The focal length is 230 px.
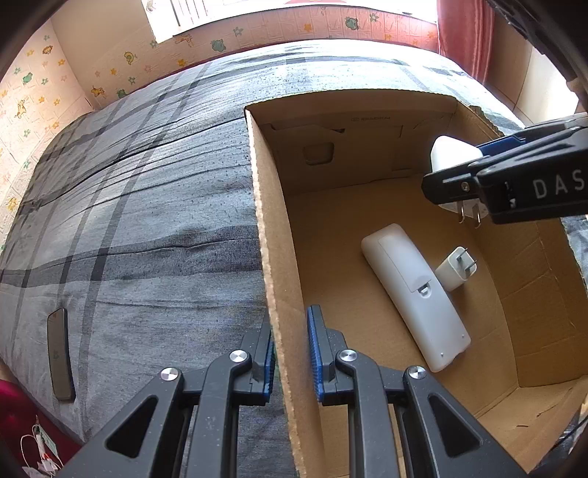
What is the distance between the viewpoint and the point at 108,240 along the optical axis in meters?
0.262

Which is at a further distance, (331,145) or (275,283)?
(331,145)

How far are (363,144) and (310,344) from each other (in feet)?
0.616

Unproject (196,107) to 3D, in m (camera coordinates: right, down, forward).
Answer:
(-0.219, -0.345, 0.415)

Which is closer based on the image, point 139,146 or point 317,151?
point 317,151

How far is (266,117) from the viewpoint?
158mm

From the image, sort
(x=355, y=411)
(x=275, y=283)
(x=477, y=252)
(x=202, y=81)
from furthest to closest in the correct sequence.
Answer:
(x=202, y=81) → (x=477, y=252) → (x=275, y=283) → (x=355, y=411)

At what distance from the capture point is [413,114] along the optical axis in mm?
164

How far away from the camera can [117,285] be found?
8.80 inches

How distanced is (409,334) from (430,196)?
0.371 ft

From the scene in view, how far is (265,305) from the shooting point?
19.1 cm

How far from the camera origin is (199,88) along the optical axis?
18.43 inches

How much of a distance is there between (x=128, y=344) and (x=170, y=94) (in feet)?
2.259

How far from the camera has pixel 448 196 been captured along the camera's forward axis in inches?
3.89

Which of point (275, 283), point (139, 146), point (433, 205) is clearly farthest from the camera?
point (139, 146)

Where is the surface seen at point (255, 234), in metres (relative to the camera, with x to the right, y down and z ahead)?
(-0.034, -0.021, 0.226)

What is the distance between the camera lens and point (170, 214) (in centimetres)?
26.4

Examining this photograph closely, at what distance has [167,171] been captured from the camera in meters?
0.313

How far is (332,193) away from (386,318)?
5.43 inches

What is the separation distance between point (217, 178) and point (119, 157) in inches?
13.35

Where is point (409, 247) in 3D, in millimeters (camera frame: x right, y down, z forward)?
(103, -6, 176)

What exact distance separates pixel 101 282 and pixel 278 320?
0.297m

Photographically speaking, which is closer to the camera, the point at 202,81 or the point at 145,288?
the point at 145,288
